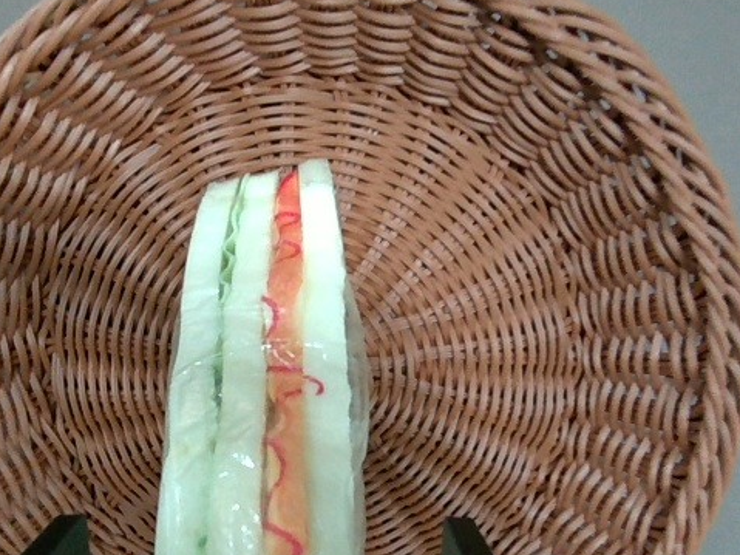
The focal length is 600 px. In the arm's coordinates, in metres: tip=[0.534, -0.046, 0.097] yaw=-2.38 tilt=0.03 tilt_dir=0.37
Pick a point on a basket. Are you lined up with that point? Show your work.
Basket: at (549, 260)
Where the gripper would land: (270, 526)
Offset right in the image ≈ 0.102 m
Offset up in the image ≈ 0.069 m
Image right, in the arm's axes = (cos(yaw), sin(yaw)) = (cos(-2.38), sin(-2.38)) = (-0.724, -0.690)
Image up, in the arm's axes = (-sin(yaw), cos(yaw)) = (0.690, -0.724)
Move = offset right × image right + offset up × image up = 0.102 × (-0.724, -0.690) + 0.069 × (0.690, -0.724) = (-0.026, -0.120) m
Goal = tip + move = (0.534, -0.046) + (-0.026, -0.120) = (0.508, -0.166) m
Distance to move = √((-0.026)² + (-0.120)²) = 0.123 m
Lined up (within 0.02 m)? 0.123 ≥ 0.02, so no
